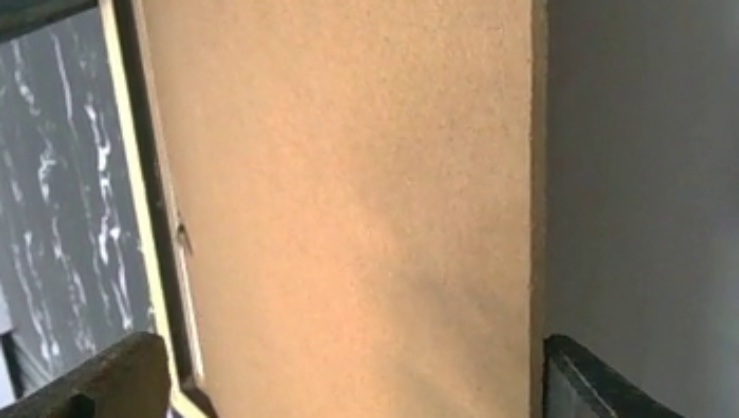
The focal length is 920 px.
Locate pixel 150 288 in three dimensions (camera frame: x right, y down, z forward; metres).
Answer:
(-0.115, 0.042, 0.483)

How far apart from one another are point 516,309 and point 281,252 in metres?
0.140

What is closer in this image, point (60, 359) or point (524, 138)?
point (524, 138)

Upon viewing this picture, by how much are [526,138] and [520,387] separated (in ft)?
0.141

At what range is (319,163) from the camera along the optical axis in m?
0.222

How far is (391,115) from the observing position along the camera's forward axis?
17.6 cm

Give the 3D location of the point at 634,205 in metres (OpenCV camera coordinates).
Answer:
(0.061, -0.001, 0.209)

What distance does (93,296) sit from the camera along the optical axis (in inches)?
24.37

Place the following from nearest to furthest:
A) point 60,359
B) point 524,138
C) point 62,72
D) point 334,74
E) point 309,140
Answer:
1. point 524,138
2. point 334,74
3. point 309,140
4. point 62,72
5. point 60,359

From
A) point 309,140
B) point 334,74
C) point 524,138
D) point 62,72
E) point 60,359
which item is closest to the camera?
point 524,138

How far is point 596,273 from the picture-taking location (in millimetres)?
223

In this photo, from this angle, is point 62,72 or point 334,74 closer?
point 334,74

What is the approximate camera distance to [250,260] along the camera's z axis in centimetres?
31.8

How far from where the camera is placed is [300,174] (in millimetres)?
240

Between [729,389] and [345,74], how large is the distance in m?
0.109

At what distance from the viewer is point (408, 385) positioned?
0.198 m

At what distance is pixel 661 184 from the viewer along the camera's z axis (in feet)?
0.661

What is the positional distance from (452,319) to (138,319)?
16.23 inches

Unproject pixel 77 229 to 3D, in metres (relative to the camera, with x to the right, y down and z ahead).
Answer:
(-0.194, 0.014, 0.611)

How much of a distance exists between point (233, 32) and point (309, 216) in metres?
0.068

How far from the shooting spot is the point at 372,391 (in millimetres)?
223

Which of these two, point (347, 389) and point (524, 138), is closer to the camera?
point (524, 138)

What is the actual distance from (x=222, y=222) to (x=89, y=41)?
190 mm
